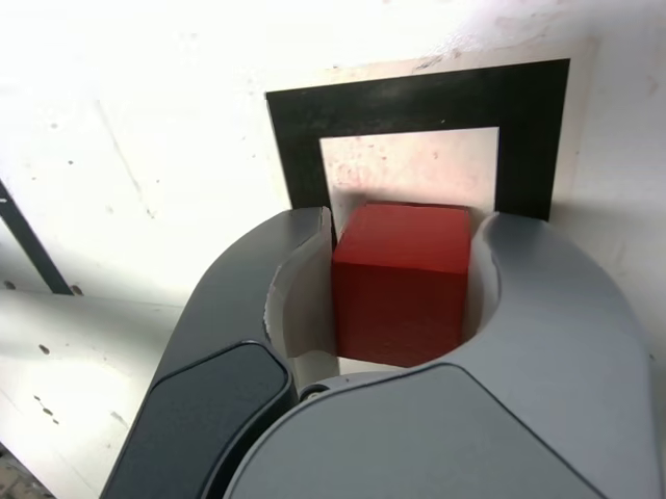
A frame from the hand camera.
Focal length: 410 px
Find the red cube and give the pixel. (Use "unknown" if it's out of view.)
column 401, row 281
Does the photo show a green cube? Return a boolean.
false
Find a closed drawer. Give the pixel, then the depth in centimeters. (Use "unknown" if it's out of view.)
unknown
How far is pixel column 35, row 159 away from pixel column 543, row 184 (centimeters)?
23.1
